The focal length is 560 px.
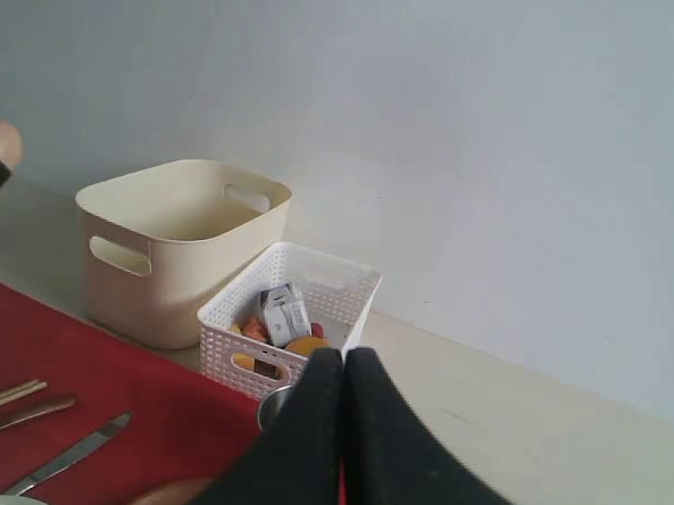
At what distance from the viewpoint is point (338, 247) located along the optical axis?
773mm

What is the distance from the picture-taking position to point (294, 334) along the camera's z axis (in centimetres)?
61.2

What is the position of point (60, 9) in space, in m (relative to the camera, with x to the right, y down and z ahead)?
(-0.401, -0.353, 0.811)

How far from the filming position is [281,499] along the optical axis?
0.218ft

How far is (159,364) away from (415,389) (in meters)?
0.284

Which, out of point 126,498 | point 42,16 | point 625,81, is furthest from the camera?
point 42,16

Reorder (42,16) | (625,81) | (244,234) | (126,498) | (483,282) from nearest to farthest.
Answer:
1. (126,498)
2. (625,81)
3. (244,234)
4. (483,282)
5. (42,16)

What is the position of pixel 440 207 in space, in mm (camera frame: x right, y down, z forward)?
(127, -55, 687)

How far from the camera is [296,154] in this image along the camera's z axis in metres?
0.743

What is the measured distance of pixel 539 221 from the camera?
25.29 inches

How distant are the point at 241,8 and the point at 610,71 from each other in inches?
17.10

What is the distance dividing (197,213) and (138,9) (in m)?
0.286

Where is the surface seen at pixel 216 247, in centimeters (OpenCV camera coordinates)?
(-12.7, -0.6, 59.2)

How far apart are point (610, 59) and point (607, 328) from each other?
0.989ft

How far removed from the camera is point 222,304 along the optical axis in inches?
23.64

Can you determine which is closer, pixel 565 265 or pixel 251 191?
pixel 565 265

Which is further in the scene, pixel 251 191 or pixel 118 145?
pixel 118 145

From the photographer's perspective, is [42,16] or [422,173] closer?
[422,173]

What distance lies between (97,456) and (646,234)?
57.8 centimetres

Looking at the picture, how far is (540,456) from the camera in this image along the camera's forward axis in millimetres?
592

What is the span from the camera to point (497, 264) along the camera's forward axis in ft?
2.246

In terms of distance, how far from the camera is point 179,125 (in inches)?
31.72

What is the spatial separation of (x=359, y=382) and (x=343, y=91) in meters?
0.621
